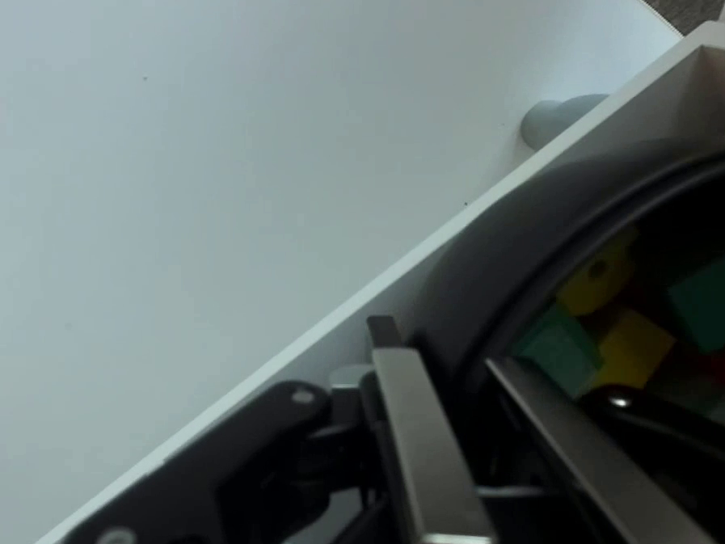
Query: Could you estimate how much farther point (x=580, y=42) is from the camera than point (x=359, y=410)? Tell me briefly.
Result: 14.3 cm.
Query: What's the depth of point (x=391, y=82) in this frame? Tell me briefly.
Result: Somewhere near 25.5 cm.
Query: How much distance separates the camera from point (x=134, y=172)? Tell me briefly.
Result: Approximately 24.4 cm.
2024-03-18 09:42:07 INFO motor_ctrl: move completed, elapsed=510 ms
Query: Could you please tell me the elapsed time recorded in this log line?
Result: 510 ms
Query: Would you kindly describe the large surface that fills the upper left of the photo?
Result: It is a plain, smooth, pale white surface with a few tiny dark specks.
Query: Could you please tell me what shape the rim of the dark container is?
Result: Curved, like a circle
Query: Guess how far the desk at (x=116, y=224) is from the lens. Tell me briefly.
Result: The depth is 25.3 cm.
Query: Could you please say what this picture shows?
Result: A gripper's dark jaws reach over the edge of a black rounded container holding green and yellow pieces, beside a pale white surface.
